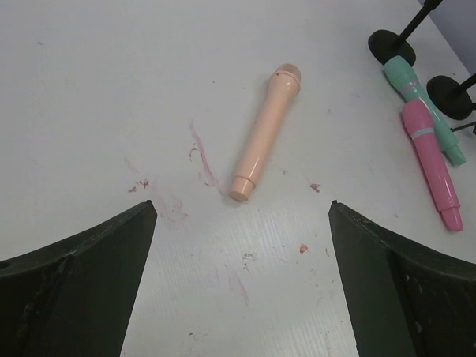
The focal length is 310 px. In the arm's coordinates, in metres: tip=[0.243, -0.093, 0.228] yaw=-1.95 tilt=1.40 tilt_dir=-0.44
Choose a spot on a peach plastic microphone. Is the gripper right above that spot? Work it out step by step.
Peach plastic microphone: at (285, 80)
Spot straight below the gripper: (183, 284)
Offset right in the picture ≈ 0.111 m
Offset up in the picture ≈ 0.282 m
Picture right, in the arm's axes = (cos(yaw), sin(yaw)) = (cos(-1.95), sin(-1.95)) = (-0.370, -0.929)
Picture up, in the arm's axes = (-sin(yaw), cos(yaw)) = (0.929, -0.370)
Move = offset right × picture right + offset up × picture up = 0.111 × (-0.370, -0.929) + 0.282 × (0.929, -0.370) = (0.221, -0.207) m
Target = tip + move = (0.243, -0.093) + (0.221, -0.207) = (0.464, -0.300) m
Length of the move = √(0.221² + (-0.207)²) = 0.303 m
Lined up (within 0.02 m)? 0.303 ≥ 0.02, so no
